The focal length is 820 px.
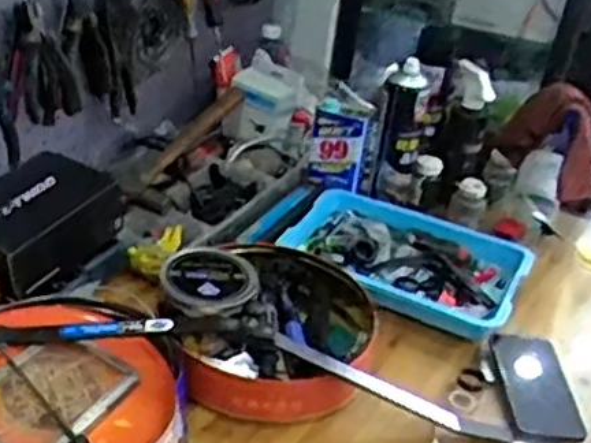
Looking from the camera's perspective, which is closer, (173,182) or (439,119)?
(173,182)

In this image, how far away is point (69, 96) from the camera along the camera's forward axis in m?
1.09

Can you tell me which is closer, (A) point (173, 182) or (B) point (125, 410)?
(B) point (125, 410)

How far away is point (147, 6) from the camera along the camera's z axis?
1.19 m

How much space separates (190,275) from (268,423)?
207 millimetres

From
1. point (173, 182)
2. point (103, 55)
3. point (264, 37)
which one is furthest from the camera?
point (264, 37)

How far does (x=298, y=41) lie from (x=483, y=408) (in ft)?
2.55

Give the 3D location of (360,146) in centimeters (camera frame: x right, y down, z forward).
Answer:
(9.9, -11.8, 133.4)

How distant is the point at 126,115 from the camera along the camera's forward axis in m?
1.23

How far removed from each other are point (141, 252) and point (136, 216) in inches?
4.31

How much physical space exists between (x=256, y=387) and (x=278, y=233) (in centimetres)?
40.5

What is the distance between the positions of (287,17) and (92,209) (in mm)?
618

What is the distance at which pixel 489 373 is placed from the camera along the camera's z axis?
1.09 meters

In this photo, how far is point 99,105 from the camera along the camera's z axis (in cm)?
117.3

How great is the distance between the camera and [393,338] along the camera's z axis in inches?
44.90

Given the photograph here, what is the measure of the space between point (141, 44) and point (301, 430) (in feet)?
2.00

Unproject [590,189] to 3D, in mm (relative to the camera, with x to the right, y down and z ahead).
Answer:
(480, -54, 1477)

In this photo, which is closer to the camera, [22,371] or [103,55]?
[22,371]

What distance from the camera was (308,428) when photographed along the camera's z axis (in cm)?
96.9

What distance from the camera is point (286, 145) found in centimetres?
142.7

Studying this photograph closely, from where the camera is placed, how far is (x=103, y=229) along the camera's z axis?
1147mm

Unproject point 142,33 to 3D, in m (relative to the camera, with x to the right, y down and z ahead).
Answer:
(-0.227, -0.282, 1.204)

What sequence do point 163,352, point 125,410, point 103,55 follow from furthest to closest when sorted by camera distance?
point 103,55 > point 163,352 > point 125,410
